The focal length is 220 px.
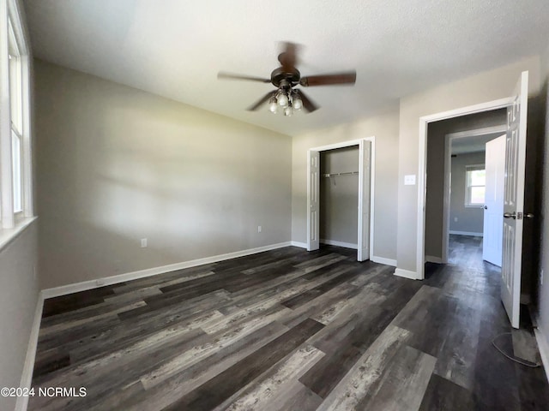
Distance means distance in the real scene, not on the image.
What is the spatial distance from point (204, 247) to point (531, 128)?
4353 millimetres

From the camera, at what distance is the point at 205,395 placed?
127cm

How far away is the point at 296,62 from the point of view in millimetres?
2324

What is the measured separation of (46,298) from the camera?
2.44 metres

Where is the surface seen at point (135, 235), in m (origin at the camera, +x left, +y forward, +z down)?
(1.89, 3.05, 0.40)

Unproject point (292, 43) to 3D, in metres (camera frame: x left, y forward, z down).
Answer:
(-0.17, 2.05, -1.49)

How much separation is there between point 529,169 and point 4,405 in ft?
13.7

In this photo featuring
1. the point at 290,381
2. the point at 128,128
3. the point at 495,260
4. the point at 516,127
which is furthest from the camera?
the point at 495,260

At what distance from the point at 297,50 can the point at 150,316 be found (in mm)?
2894

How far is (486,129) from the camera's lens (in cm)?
351

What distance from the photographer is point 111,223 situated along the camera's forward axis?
9.36ft

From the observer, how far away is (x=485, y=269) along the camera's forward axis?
353 centimetres

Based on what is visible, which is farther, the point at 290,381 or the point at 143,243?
the point at 143,243

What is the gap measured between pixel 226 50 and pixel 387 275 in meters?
3.44

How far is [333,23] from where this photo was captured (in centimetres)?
182

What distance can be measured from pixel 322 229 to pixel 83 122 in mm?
4759

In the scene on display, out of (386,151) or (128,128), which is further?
(386,151)

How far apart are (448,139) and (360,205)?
1.87m

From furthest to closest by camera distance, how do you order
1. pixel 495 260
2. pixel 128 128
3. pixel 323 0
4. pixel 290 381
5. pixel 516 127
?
pixel 495 260 → pixel 128 128 → pixel 516 127 → pixel 323 0 → pixel 290 381

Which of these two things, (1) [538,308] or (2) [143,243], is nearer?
(1) [538,308]

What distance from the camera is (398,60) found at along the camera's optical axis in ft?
7.50

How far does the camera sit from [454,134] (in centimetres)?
380

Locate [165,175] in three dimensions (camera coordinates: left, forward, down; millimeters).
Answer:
(1608, 3287, -435)
